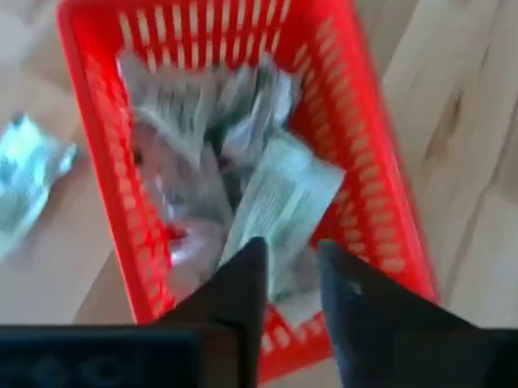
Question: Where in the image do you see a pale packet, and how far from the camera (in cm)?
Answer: 283,205, 15.0cm

